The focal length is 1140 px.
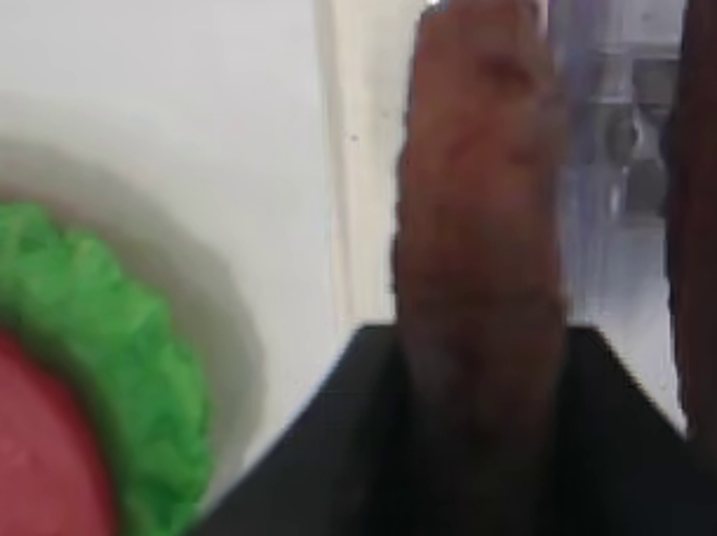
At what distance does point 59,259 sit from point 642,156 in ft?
0.391

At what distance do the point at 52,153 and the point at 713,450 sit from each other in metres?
0.153

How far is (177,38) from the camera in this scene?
0.778ft

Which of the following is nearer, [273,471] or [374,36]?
[273,471]

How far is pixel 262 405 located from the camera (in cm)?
26.6

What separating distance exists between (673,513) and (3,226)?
177 millimetres

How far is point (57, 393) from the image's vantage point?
0.238 m

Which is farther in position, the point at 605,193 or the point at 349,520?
the point at 605,193

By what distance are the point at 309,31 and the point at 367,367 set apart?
0.455 ft

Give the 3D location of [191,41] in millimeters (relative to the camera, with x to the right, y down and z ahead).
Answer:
(-34, -47, 237)

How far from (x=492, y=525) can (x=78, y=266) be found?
15.2 cm

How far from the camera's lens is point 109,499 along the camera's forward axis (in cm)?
24.6

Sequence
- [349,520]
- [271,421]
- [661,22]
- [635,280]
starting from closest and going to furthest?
[349,520]
[661,22]
[635,280]
[271,421]

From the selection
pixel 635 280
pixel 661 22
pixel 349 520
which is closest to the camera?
pixel 349 520

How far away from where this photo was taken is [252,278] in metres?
0.255

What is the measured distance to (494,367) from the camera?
0.094 meters

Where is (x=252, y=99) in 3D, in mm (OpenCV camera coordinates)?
(-22, -35, 240)

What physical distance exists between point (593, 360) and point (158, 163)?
0.516 feet

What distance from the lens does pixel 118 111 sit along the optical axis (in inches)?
9.63

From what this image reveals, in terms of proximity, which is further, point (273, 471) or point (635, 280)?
point (635, 280)

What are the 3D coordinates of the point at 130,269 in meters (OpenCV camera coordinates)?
(-0.049, 0.000, 0.257)

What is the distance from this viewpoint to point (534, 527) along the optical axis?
0.328 feet

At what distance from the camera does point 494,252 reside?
0.092m
